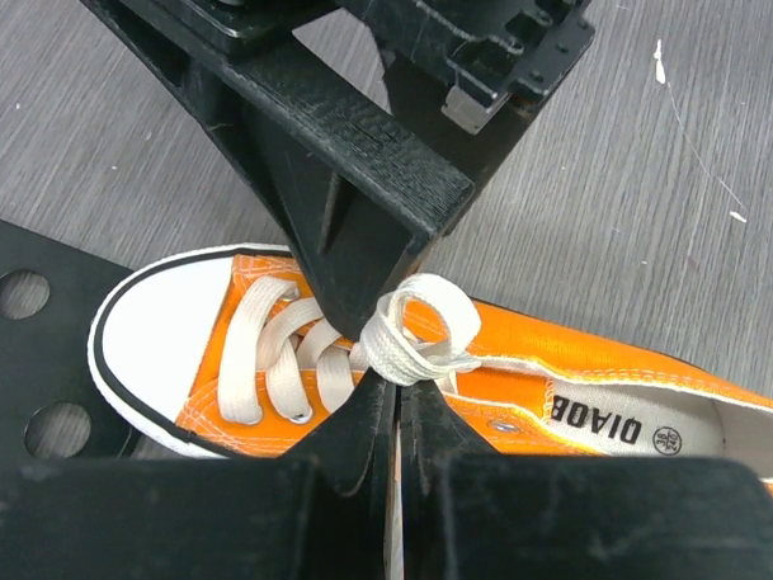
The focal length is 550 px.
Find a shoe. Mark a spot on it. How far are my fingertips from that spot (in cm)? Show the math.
Where the fingertips would meet: pixel (394, 373), depth ≈ 14.9 cm
Shoe: pixel (225, 367), depth ≈ 17.4 cm
Forward = object depth - fingertip depth = 17.4 - 14.9 = 2.5 cm
Right of the fingertips ≈ -5.4 cm
Down from the fingertips ≈ 0.1 cm
Straight-line distance = sqrt(forward^2 + right^2 + down^2) = sqrt(2.5^2 + (-5.4)^2 + 0.1^2) = 6.0 cm
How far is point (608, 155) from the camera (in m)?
0.266
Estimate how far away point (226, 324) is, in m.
0.190
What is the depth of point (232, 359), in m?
0.174
